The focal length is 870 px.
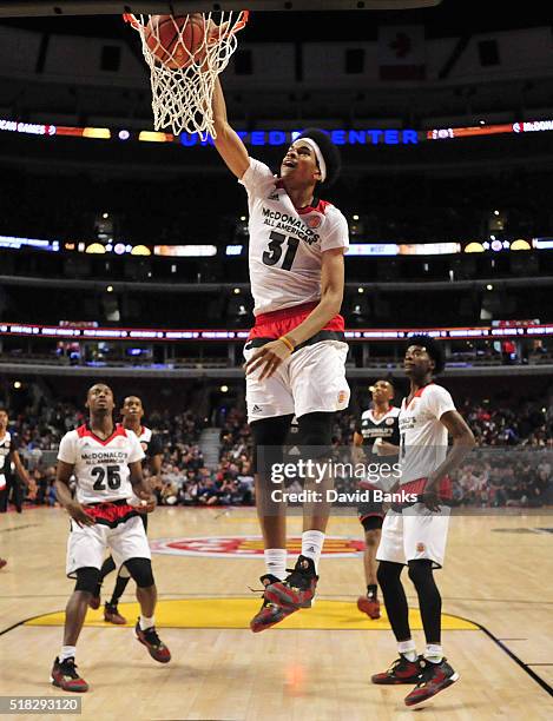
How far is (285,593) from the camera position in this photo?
4098 mm

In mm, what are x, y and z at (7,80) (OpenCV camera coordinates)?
(-13266, -13819, 42688)

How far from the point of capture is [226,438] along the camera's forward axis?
3391 centimetres

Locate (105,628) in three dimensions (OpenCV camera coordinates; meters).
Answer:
(-1.71, 2.69, 8.67)

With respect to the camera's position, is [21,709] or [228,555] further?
[228,555]

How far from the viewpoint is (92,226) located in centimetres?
4631

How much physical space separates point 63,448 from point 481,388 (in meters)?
39.4

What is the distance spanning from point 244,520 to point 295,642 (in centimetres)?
1442

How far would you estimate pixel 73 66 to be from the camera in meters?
43.5

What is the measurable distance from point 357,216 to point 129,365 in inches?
586

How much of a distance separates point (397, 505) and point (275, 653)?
6.33 feet

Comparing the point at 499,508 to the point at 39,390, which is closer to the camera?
the point at 499,508

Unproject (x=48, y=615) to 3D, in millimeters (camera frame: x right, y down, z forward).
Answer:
(-2380, 2670, 9047)

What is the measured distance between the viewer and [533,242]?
44.5 metres

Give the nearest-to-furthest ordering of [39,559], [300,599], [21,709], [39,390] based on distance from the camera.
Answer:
[300,599]
[21,709]
[39,559]
[39,390]

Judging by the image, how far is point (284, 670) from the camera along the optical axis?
693 cm

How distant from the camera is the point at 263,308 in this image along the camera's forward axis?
464cm

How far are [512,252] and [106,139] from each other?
22088 millimetres

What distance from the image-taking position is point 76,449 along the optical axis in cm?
722

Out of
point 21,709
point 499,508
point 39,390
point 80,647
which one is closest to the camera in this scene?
point 21,709

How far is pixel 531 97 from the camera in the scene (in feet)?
151

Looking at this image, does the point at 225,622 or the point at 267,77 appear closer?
the point at 225,622

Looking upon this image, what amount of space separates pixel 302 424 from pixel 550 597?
7.33 metres
